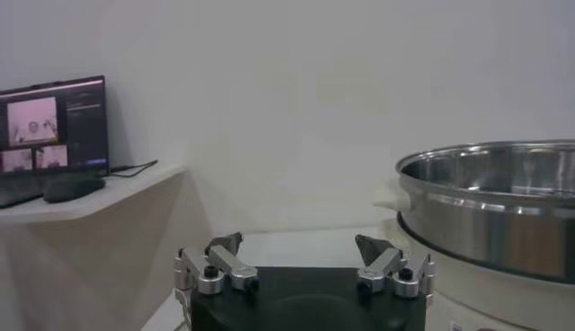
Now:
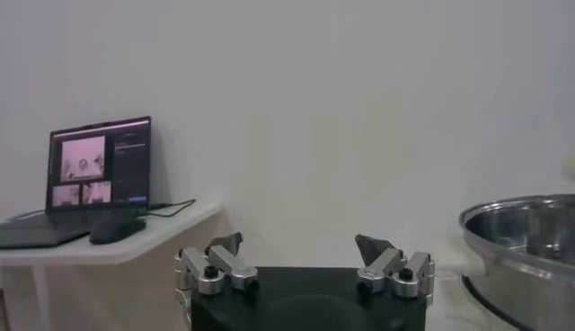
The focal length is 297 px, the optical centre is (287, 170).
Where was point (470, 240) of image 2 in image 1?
[403, 182]
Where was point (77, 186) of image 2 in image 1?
[29, 150]
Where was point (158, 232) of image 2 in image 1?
[118, 190]
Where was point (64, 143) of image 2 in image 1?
[9, 105]
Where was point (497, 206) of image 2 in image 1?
[431, 154]
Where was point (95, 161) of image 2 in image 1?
[47, 123]
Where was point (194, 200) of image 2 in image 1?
[156, 161]
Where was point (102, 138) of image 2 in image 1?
[52, 99]
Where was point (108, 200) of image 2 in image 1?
[64, 163]
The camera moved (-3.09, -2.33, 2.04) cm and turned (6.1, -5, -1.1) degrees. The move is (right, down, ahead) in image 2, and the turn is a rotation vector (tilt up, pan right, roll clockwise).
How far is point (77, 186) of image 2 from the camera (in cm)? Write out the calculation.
Same point in image 1: (29, 150)
Lens distortion: small
With the camera's turn undone = (29, 150) rotated by (-6.1, 5, 1.1) degrees = (72, 178)
Shift in y = 178 − 186 = -8 px, too small to triangulate
Estimated depth ≈ 84.2 cm
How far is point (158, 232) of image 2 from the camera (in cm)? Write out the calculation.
Same point in image 1: (118, 190)
Lens distortion: small
With the camera's turn undone = (118, 190) rotated by (-6.1, 5, 1.1) degrees = (148, 218)
Shift in y = 218 − 232 = -14 px
Pixels from centre = 218 − 170 = 48 px
Depth = (focal length × move down − pixels from centre × move ahead) ÷ shift = (297 × (-2.33) − 48 × 2.04) ÷ (-14) = (-692.01 − 97.92) ÷ (-14) = -789.93 ÷ (-14) = 56.4 cm
